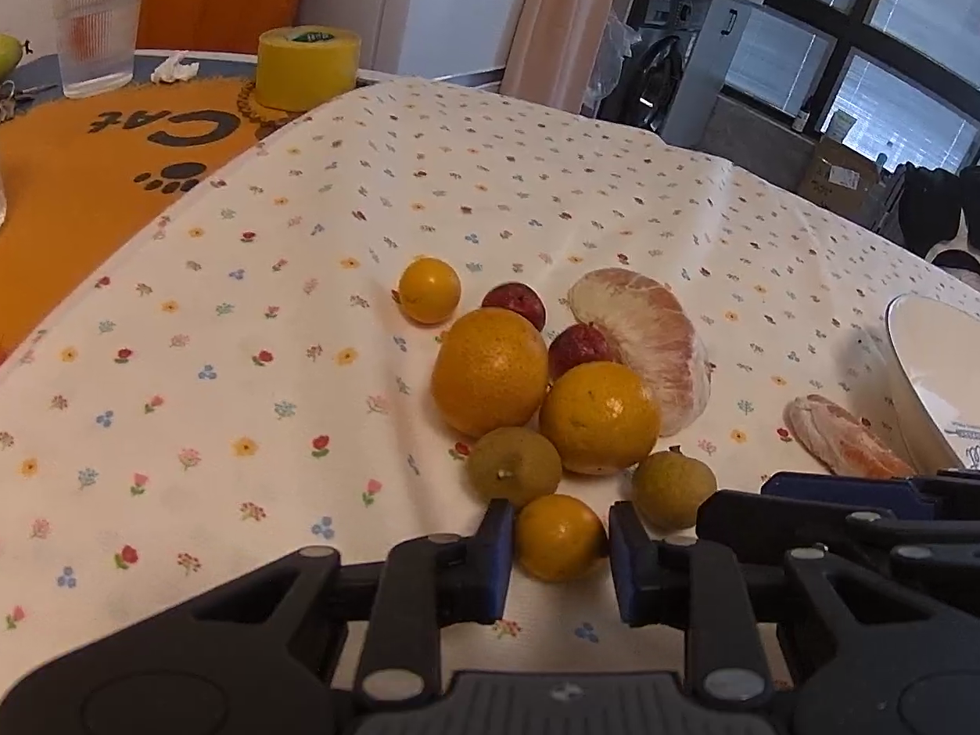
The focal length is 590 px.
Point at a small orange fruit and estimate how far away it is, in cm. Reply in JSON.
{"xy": [559, 537], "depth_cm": 15.4}
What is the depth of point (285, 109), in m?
0.353
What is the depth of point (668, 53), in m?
1.643
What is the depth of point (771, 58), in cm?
235.6
